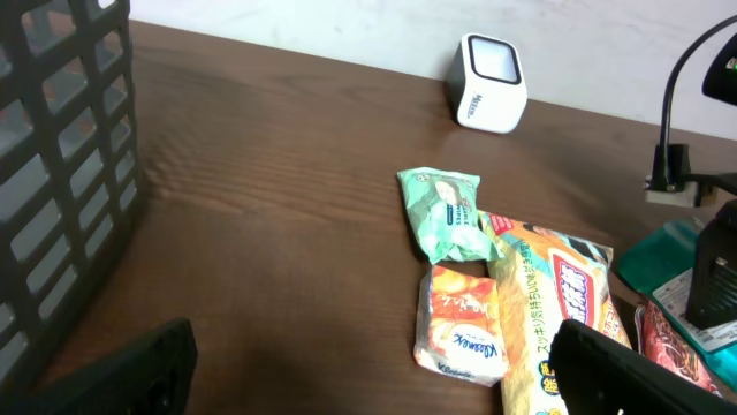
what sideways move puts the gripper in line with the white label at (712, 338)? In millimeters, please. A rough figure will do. 260 right
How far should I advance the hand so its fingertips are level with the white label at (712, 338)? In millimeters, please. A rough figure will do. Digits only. 140
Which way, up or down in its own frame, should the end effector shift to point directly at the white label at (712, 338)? down
